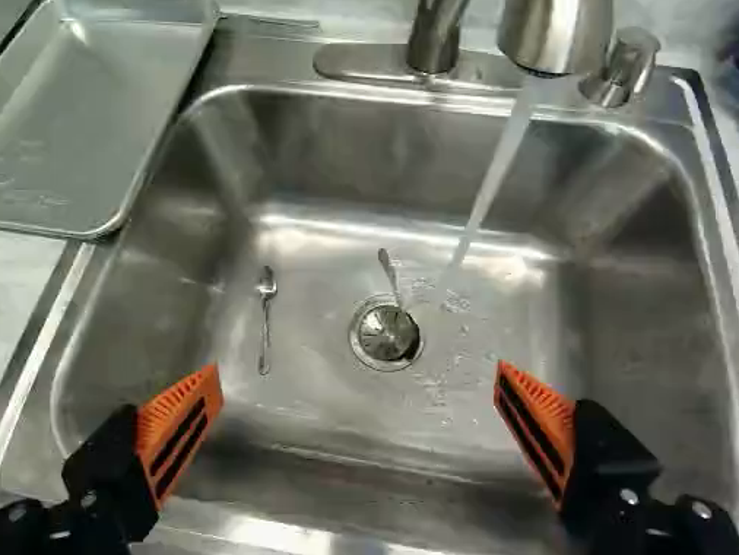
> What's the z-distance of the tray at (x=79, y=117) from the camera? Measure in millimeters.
375 millimeters.
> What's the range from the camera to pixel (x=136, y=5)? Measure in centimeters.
42.4 centimeters.
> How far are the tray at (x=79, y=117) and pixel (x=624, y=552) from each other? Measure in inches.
21.3 inches.
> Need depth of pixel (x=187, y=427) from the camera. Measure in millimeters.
142 millimeters.
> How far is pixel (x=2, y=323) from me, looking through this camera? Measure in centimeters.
29.1 centimeters.
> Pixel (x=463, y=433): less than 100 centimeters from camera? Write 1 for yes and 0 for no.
1
